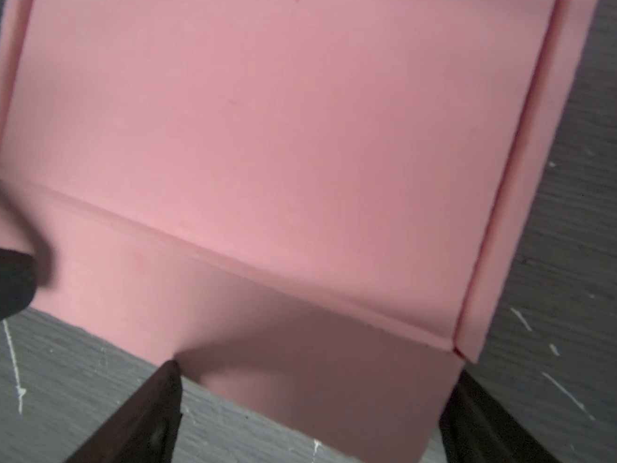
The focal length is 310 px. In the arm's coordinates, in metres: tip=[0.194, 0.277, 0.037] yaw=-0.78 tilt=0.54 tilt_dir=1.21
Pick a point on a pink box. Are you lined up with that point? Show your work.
Pink box: at (279, 91)
Where the gripper would land: (306, 374)
Error right in the image ≈ -0.003 m
Error up in the image ≈ 0.074 m
Image right, in the arm's axes = (cos(yaw), sin(yaw)) = (cos(-0.78), sin(-0.78)) = (0.711, -0.703)
Image up, in the arm's axes = (-sin(yaw), cos(yaw)) = (0.703, 0.711)
Move = error right * image right + error up * image up = -0.003 * (0.711, -0.703) + 0.074 * (0.703, 0.711) = (0.050, 0.055) m
New position = tip + move = (0.194, 0.277) + (0.050, 0.055) = (0.244, 0.332) m
Distance to move = sqrt(0.050^2 + 0.055^2) = 0.074 m
Lined up (within 0.02 m)? 0.074 >= 0.02, so no
